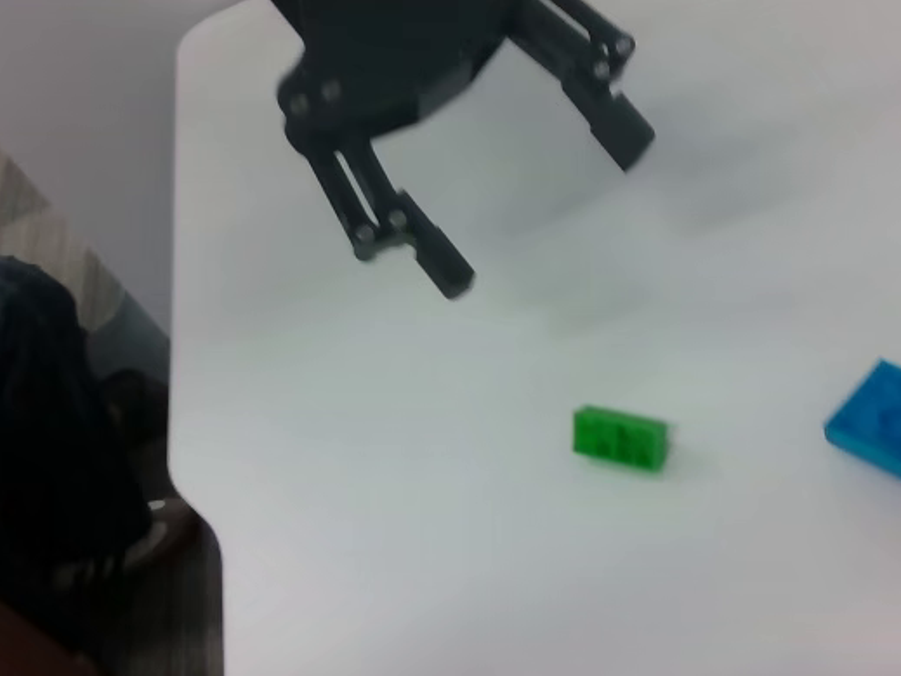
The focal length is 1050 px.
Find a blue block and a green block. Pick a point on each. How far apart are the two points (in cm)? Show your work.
Blue block: at (900, 421), depth ≈ 32.8 cm
Green block: at (606, 435), depth ≈ 36.2 cm
Gap in the image plane ≈ 8.6 cm
Depth gap = 36.2 − 32.8 = 3.4 cm
Straight-line distance = √(gap in the image plane² + depth gap²) = √(8.6² + 3.4²) = 9.2 cm
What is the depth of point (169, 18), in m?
0.703
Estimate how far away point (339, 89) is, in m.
0.328
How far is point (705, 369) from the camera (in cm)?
37.7
